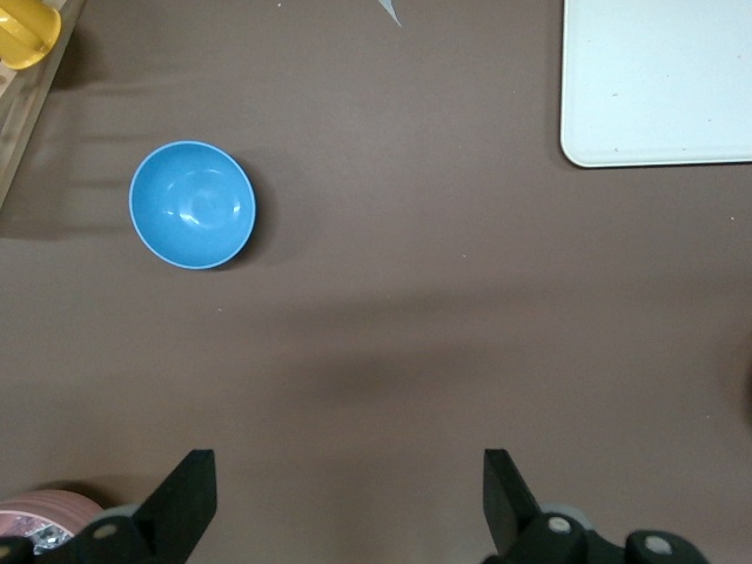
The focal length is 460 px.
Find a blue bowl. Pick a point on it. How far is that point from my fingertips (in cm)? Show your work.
Where the fingertips would meet: at (351, 459), depth ≈ 16.4 cm
Blue bowl: at (192, 194), depth ≈ 51.6 cm
Forward = object depth - fingertip depth = 51.6 - 16.4 = 35.2 cm
Right of the fingertips ≈ -20.3 cm
Down from the fingertips ≈ -16.8 cm
Straight-line distance = sqrt(forward^2 + right^2 + down^2) = sqrt(35.2^2 + (-20.3)^2 + (-16.8)^2) = 44.0 cm
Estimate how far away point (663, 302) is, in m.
0.549
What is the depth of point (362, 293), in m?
0.547
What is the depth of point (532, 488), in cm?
59.1
